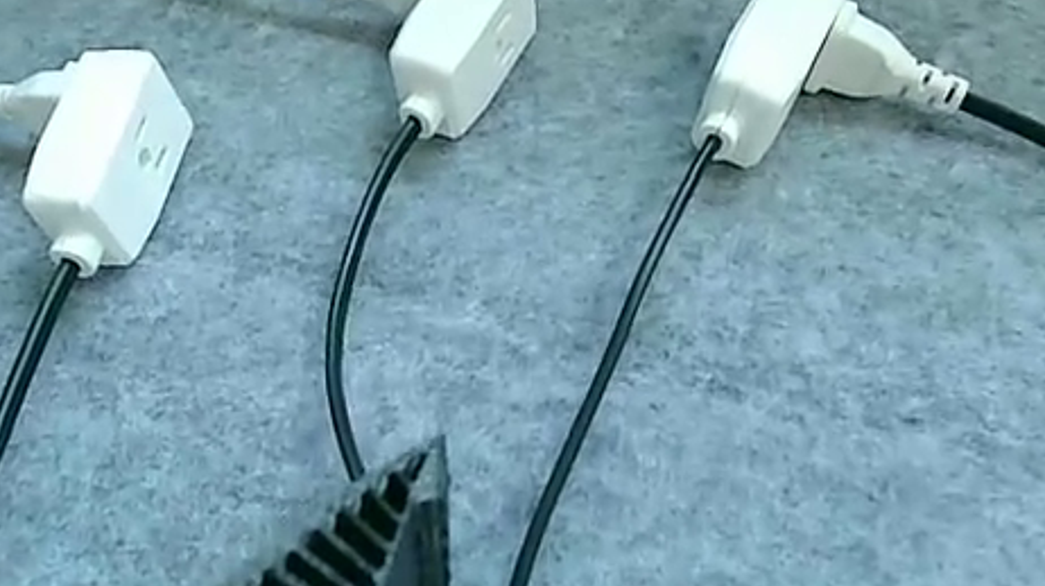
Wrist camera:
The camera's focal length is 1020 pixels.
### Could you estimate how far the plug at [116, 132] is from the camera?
About 0.240 m.

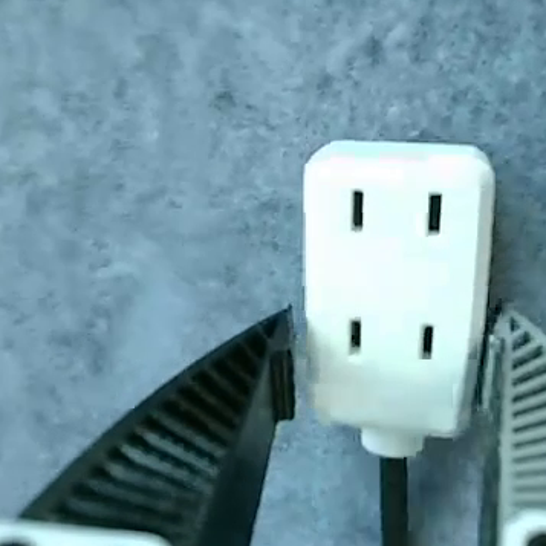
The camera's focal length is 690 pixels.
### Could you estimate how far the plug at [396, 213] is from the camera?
About 0.109 m.

